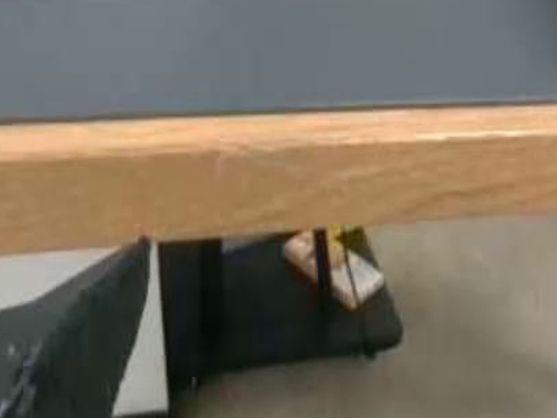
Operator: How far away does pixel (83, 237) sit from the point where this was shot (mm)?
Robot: Close to 178 mm.
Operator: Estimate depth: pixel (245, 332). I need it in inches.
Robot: 49.2 in from the camera.
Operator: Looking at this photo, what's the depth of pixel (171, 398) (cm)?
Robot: Looks like 114.1 cm.
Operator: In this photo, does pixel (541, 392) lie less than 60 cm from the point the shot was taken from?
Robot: no
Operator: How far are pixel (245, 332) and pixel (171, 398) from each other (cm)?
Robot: Looks like 17.5 cm.
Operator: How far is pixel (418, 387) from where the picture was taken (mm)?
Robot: 1204 mm.
